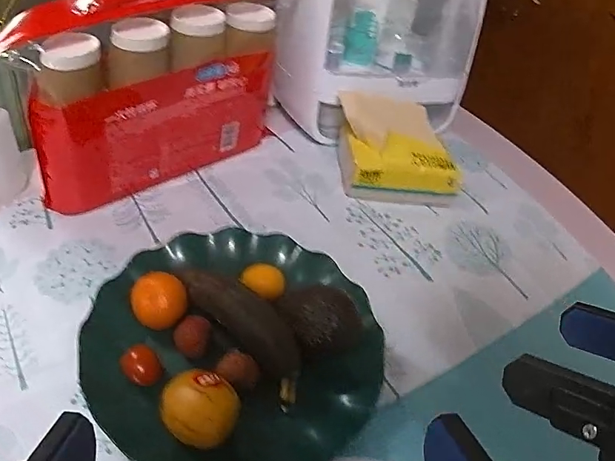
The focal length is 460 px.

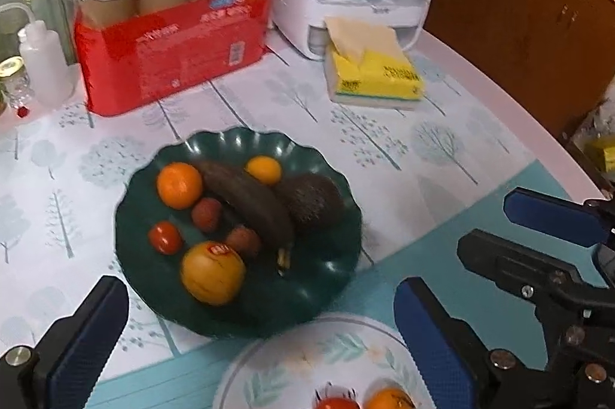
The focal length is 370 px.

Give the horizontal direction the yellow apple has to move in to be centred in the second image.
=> Right.
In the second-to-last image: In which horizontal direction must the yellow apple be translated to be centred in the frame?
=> Right.
